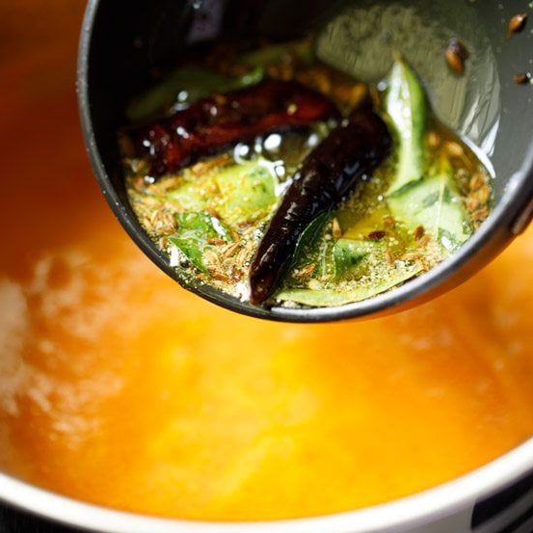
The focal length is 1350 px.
Input: Let's figure out how wide the dried red chili located at [227, 122] is.
Output: 1.1 centimetres
Input: what is distance of the dried red chili located at [227, 122] to the camera
Output: 29.1 centimetres
